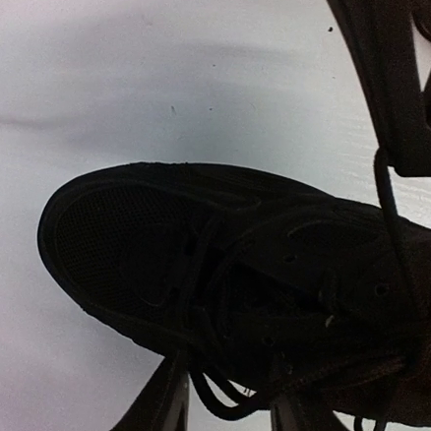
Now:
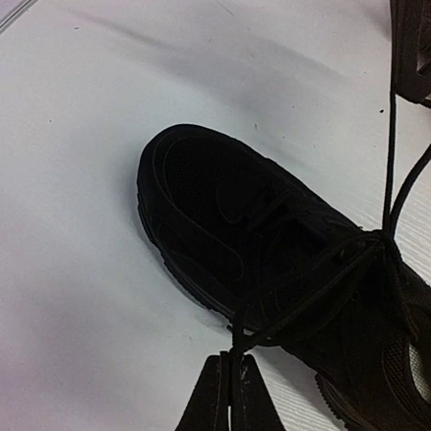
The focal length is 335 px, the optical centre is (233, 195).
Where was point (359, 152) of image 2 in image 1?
[315, 92]
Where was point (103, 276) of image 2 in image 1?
[63, 344]
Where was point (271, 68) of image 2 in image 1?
[174, 29]
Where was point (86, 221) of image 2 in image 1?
[28, 290]
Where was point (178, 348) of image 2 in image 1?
hidden
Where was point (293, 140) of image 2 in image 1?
[224, 108]
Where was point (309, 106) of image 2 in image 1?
[233, 57]
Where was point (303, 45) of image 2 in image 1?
out of view
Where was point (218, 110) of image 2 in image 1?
[124, 106]
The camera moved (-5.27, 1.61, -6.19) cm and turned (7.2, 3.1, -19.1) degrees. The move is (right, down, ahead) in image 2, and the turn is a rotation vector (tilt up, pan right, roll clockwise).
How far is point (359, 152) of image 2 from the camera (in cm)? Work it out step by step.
Match in image 1: (315, 92)
Lens distortion: too large to triangulate
Depth by eye ≈ 27.2 cm
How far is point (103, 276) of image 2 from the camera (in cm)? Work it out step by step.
Match in image 1: (63, 344)
Lens distortion: too large to triangulate
Depth by eye ≈ 22.5 cm
